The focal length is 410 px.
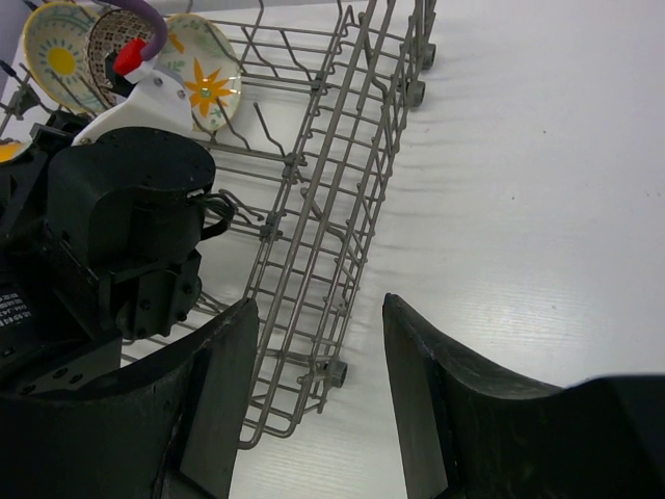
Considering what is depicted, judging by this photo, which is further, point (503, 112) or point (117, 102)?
point (503, 112)

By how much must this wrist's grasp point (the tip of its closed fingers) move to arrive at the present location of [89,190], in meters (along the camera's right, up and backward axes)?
(-0.099, 0.046, -0.025)

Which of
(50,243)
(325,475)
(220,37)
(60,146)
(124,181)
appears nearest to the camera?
(124,181)

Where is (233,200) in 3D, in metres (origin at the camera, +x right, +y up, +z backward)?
(-0.118, 0.061, -0.478)

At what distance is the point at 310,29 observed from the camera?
52.3cm

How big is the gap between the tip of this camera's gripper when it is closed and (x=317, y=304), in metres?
0.285

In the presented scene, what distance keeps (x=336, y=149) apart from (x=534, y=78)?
24.3cm

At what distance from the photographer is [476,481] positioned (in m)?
0.061

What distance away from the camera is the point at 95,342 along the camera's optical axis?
0.203 metres

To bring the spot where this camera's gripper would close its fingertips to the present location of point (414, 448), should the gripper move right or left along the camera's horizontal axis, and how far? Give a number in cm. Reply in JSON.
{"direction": "right", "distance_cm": 2.3}

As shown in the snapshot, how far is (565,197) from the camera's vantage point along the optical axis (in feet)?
1.415

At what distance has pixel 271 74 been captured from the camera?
51.5cm

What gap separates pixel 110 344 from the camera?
20.7cm

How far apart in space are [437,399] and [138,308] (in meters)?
0.201

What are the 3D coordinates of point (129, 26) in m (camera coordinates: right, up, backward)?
(-0.229, 0.252, -0.452)

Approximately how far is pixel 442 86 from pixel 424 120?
48 mm

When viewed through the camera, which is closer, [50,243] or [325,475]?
[50,243]

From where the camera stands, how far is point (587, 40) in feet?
1.533

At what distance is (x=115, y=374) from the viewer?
0.082m

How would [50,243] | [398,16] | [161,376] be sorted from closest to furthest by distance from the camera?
[161,376] → [50,243] → [398,16]

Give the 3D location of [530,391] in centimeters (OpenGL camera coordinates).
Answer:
(3.2, -2.3, -6.7)

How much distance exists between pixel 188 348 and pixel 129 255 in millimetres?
134

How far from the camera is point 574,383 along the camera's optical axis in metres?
0.388

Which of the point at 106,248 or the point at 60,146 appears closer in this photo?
the point at 106,248

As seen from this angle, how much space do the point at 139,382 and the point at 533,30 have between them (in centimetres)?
56.9

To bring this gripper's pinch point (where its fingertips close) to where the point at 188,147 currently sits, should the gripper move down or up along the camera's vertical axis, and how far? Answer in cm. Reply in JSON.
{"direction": "up", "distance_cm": 7.6}

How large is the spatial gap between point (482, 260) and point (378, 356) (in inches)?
5.84
